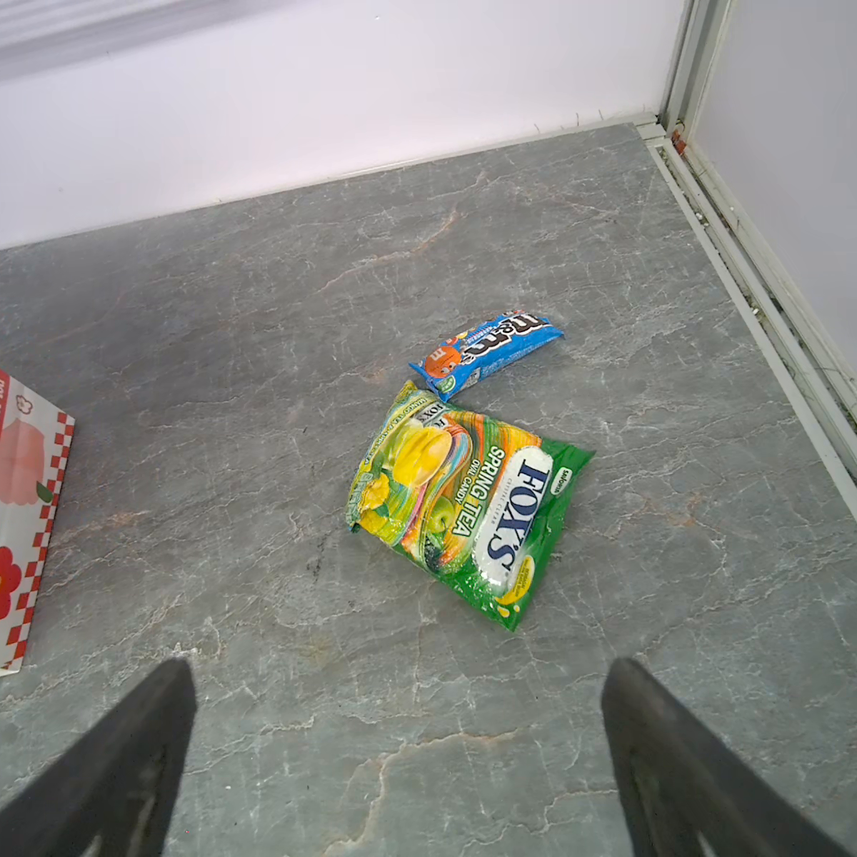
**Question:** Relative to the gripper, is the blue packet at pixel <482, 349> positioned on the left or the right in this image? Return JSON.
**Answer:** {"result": "right"}

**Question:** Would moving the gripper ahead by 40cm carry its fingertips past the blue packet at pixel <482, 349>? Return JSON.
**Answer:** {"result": true}

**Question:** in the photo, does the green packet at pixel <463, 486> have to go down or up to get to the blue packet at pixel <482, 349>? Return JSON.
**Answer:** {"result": "up"}

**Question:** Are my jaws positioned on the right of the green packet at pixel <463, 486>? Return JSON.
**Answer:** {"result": false}

